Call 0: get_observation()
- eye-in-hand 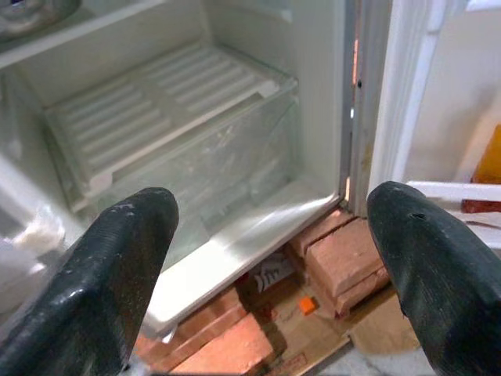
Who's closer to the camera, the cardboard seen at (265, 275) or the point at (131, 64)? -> The point at (131, 64)
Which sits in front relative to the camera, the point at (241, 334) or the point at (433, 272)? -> The point at (433, 272)
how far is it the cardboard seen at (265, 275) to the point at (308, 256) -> 17.8 centimetres
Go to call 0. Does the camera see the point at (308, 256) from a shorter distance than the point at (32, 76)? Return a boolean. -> False
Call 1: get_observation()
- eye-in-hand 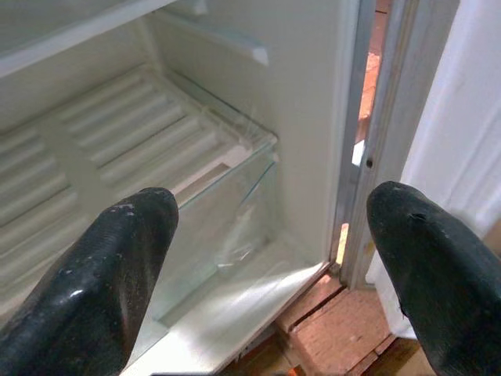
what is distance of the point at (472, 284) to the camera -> 5.8 centimetres
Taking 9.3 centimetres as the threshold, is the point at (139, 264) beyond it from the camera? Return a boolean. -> False
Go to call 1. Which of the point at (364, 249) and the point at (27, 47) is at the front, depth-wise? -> The point at (27, 47)
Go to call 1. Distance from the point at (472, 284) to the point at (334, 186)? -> 30.7 centimetres
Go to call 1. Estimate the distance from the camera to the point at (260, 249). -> 53.2 centimetres
